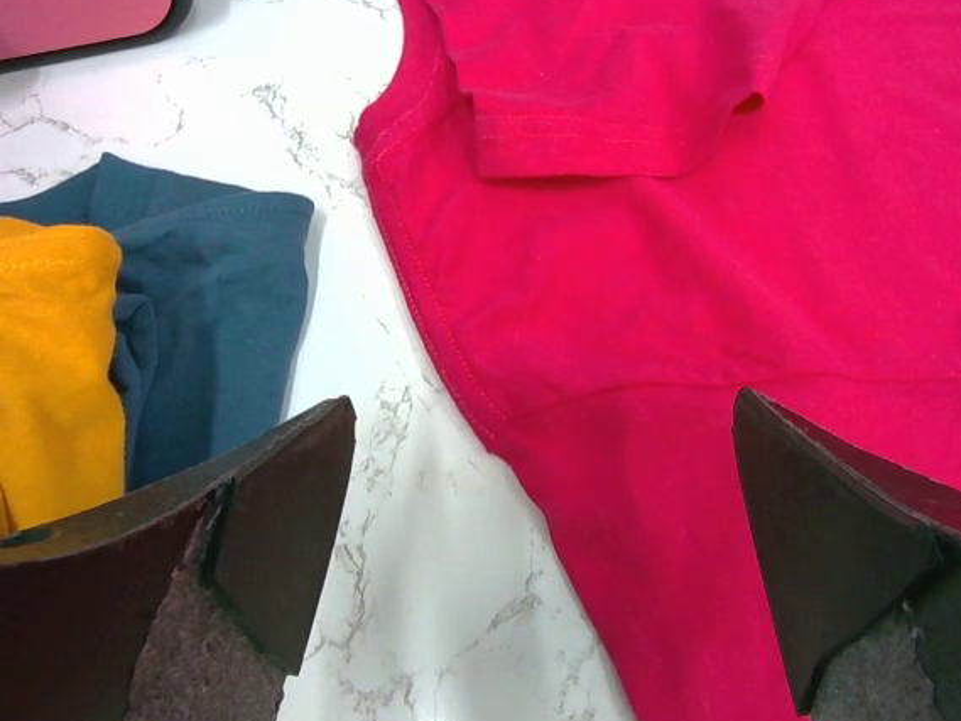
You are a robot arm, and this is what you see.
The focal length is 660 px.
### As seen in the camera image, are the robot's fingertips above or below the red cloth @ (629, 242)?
below

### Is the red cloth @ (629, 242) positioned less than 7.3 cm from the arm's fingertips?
no

